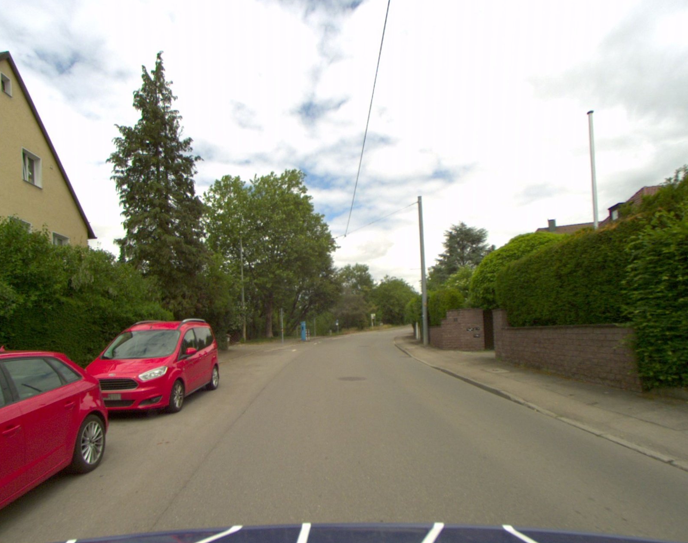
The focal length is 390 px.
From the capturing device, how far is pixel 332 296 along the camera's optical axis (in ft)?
162

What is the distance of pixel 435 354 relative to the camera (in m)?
19.8

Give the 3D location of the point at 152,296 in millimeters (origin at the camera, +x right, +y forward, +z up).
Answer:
(-7479, 14501, -939)

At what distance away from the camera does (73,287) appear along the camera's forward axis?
9.02 metres

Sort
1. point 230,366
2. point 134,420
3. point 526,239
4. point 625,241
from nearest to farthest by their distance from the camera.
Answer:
point 134,420, point 625,241, point 230,366, point 526,239

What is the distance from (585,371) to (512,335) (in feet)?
13.0

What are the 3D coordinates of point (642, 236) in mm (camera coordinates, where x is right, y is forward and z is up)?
(5277, 7779, 565)

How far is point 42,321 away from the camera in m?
7.78

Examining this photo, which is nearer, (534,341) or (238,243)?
(534,341)

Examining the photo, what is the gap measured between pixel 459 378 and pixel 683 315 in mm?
5838

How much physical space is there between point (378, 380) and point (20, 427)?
9617 millimetres

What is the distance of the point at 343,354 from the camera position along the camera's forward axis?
2153 centimetres

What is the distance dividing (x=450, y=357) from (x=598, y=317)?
9.69m

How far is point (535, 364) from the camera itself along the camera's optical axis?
10.9 meters

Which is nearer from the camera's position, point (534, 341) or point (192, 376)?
point (192, 376)

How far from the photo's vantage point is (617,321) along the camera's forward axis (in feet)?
27.0

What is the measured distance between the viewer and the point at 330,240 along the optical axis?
112ft

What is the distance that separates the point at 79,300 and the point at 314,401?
259 inches

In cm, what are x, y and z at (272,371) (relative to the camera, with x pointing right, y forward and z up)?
(-267, 1372, -363)

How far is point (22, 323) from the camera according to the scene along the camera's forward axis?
285 inches

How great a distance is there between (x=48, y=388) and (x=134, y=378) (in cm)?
274

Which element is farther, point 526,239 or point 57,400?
point 526,239

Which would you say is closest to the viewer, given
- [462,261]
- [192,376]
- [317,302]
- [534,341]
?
[192,376]
